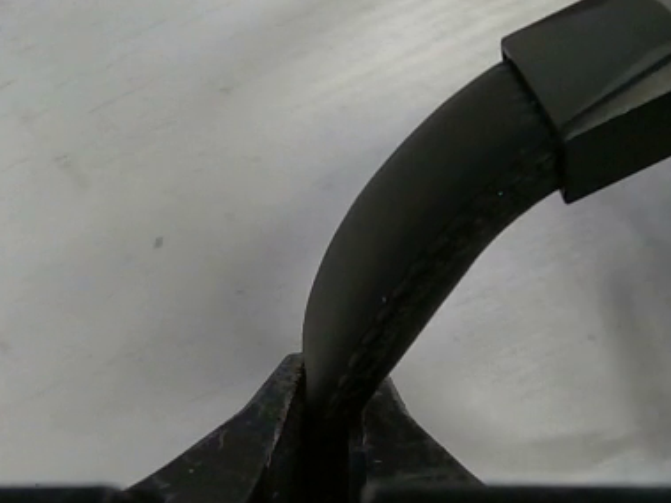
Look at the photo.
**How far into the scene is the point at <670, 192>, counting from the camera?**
8.1 inches, roughly.

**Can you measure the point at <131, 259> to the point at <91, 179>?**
About 1.1 inches.

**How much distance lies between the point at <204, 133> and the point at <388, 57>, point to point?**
Approximately 2.3 inches.

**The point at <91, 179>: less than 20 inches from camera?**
yes

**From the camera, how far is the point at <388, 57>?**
It's 8.1 inches away.

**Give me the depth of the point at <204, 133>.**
Somewhere near 8.4 inches.

